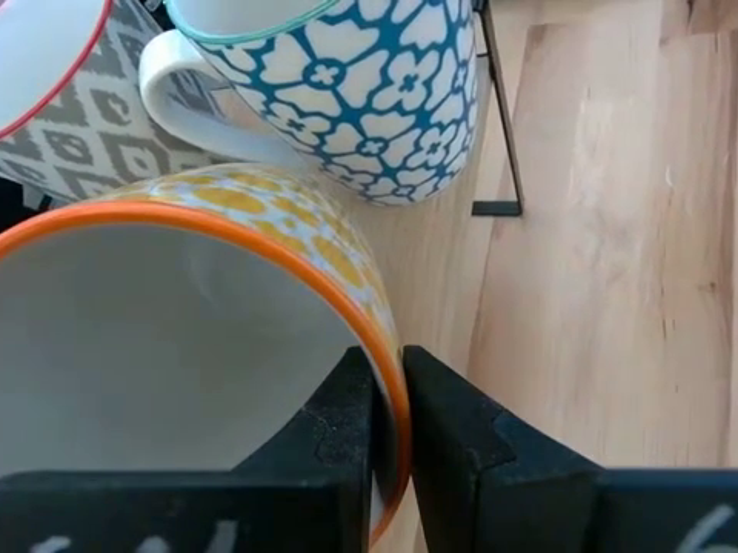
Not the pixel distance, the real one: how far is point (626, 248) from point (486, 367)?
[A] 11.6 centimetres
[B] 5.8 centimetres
A
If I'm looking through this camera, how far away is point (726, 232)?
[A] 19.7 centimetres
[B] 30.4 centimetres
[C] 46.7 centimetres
B
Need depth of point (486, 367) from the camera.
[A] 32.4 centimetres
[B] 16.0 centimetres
A
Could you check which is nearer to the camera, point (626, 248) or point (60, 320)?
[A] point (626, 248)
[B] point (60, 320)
B
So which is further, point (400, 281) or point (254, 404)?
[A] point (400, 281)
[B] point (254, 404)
A
